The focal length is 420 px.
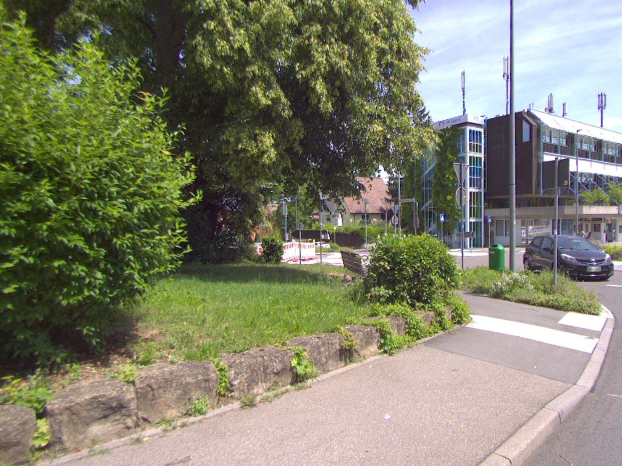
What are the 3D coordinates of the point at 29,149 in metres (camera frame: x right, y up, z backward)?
(-1.96, 0.56, -3.04)

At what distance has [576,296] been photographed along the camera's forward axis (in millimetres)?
8073

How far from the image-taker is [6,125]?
9.61 ft

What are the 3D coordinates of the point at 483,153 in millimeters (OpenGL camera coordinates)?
(18473, 8196, -43548)

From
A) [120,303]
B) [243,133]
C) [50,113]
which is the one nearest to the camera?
[50,113]

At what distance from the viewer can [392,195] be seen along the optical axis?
65632 millimetres

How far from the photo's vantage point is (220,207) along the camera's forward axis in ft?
55.2

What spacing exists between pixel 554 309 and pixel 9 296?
8263 mm

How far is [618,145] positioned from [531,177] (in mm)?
19530

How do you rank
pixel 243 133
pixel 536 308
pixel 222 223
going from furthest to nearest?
pixel 222 223
pixel 536 308
pixel 243 133

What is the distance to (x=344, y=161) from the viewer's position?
8661 millimetres

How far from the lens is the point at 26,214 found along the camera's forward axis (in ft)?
10.1

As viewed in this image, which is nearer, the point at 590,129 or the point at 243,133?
the point at 243,133

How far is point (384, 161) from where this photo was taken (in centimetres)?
833

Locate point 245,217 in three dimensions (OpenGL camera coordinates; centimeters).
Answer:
(-223, 51, -1457)

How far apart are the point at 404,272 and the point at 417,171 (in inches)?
1724

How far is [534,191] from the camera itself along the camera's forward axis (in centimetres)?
4074

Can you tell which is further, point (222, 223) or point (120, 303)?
point (222, 223)

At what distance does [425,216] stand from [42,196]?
153 ft

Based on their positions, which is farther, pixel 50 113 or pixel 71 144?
pixel 50 113

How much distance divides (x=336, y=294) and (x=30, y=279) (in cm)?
460

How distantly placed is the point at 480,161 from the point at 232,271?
130ft

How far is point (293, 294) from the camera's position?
21.0 ft
